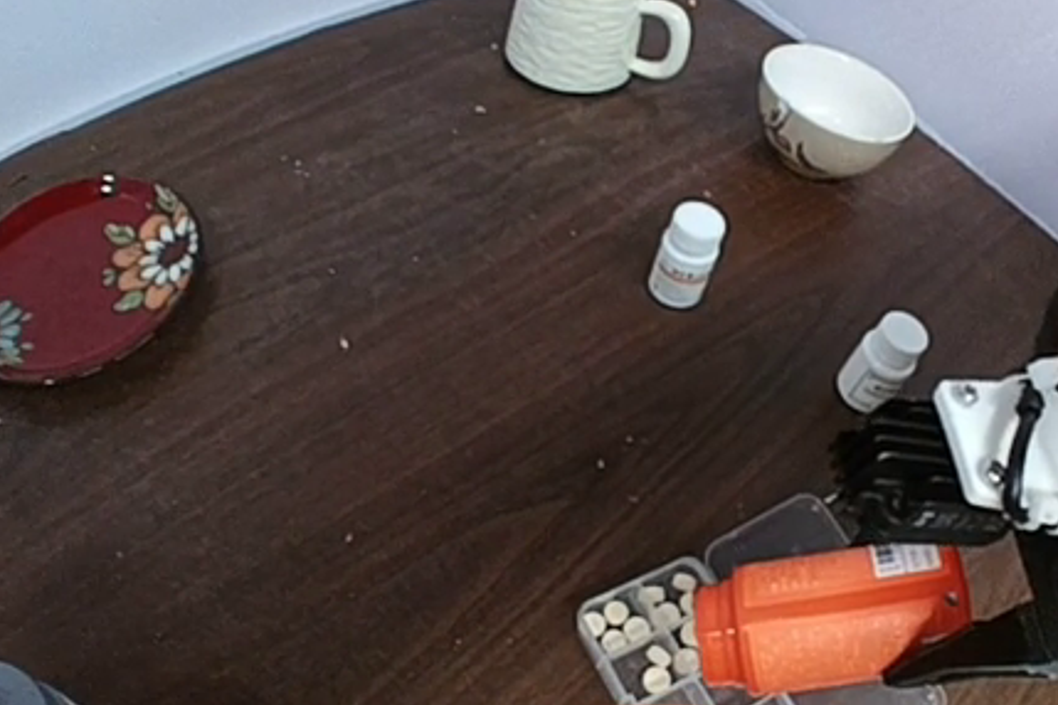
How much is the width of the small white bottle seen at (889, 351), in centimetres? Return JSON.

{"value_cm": 3.5}

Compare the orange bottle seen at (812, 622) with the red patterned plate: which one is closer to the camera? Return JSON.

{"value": "orange bottle"}

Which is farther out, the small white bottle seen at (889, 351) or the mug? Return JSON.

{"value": "mug"}

